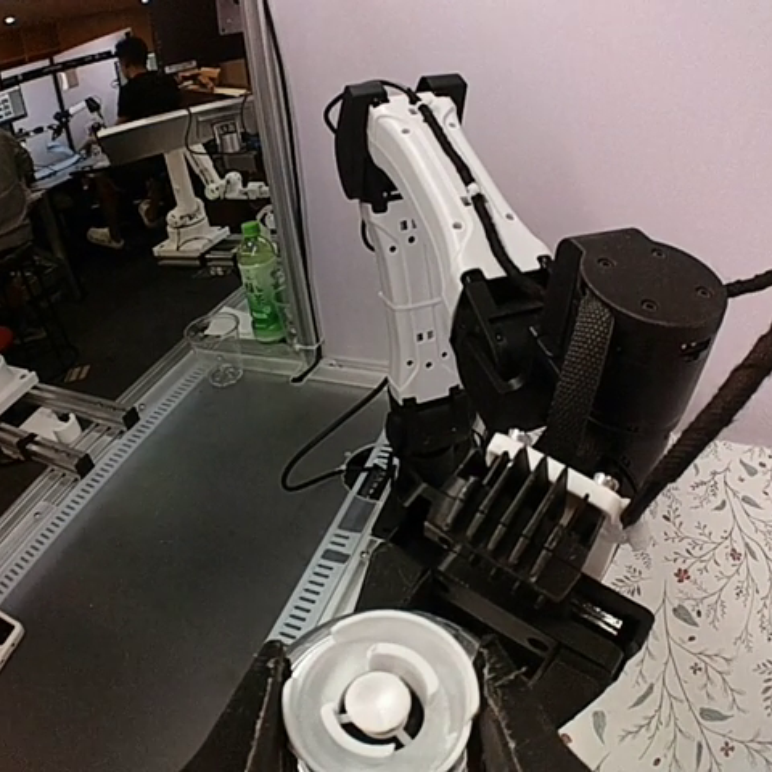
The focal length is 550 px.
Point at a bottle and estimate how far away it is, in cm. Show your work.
Pixel: (256, 256)
Opposite edges: (250, 222), (274, 341)
Apparent size = sqrt((274 - 250)^2 + (341 - 222)^2) = 121 px
Actual size: about 20.6 cm
Depth = focal length * actual size / apparent size = 550 * 20.6 / 121 = 93.6 cm
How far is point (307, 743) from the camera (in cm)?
7.2
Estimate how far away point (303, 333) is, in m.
0.834
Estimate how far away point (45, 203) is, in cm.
271.7
